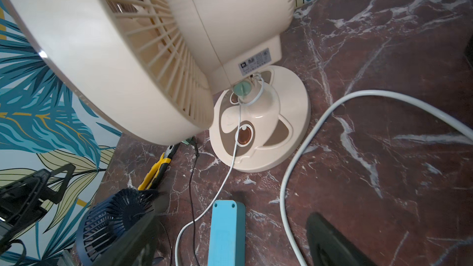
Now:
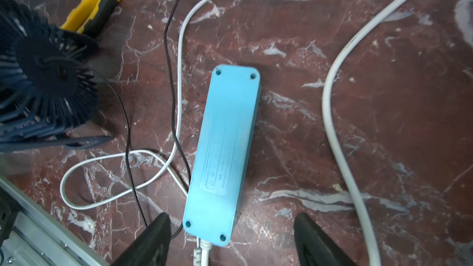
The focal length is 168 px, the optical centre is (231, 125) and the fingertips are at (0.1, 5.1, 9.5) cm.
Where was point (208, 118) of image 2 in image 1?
[212, 238]
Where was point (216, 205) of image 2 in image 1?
out of view
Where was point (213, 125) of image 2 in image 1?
[215, 243]
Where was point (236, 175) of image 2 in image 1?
out of view
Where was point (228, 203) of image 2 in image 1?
out of view
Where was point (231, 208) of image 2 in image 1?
out of view
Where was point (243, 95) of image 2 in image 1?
[229, 219]
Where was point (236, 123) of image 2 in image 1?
[227, 239]
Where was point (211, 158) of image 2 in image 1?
out of view
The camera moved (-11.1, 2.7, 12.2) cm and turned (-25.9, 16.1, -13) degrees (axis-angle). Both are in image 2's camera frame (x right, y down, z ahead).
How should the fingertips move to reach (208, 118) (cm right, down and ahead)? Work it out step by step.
Match in image 1: (212, 238)
Lens distortion: small
Corrected for the turn = (212, 238) rotated by (25.9, -16.1, 13) degrees = (153, 142)
Parallax in x = 153 - 208 = -55 px
Pixels from centre = 153 - 231 = -78 px
Depth = (focal length · move right - pixels from centre · move ahead) / parallax = (168 · (-11.1) - (-78) · 12.2) / (-55) = (-1864.8 - (-951.6)) / (-55) = -913.2 / (-55) = 16.6 cm
Right of the camera = (x - centre x) · depth / focal length = (208 - 231) · 16.6 / 168 = -2.3 cm
Down from the camera = (y - centre y) · depth / focal length = (118 - 125) · 16.6 / 168 = -0.7 cm
From the fingertips = (right, down, depth) - fingertips = (-2.3, -0.7, 16.6) - (0.1, 5.1, 9.5) = (-2.4, -5.8, 7.1) cm
Between the fingers? no
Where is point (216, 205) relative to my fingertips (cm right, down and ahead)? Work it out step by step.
Match in image 1: out of view, so can't triangulate
Estimated depth ≈ 16.0 cm
Right of the camera ≈ -1.4 cm
Down from the camera ≈ 7.1 cm
From the fingertips = (right, down, depth) - fingertips = (-1.4, 7.1, 16.0) - (0.1, 5.1, 9.5) = (-1.5, 2.0, 6.5) cm
Between the fingers? no
